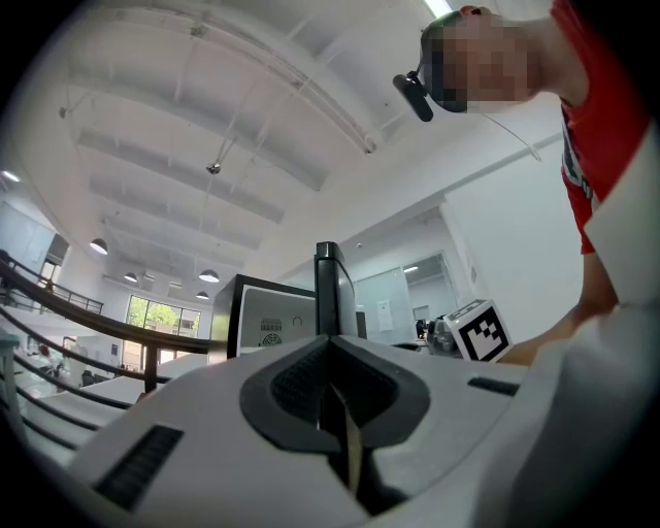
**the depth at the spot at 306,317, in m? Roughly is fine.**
0.70 m

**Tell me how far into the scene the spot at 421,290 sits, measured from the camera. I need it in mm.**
4696 mm

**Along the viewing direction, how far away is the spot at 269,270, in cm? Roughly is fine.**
360 cm

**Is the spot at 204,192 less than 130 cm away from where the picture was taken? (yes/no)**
no

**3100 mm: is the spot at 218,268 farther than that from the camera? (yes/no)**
yes

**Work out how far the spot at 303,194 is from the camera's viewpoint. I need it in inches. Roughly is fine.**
125 in

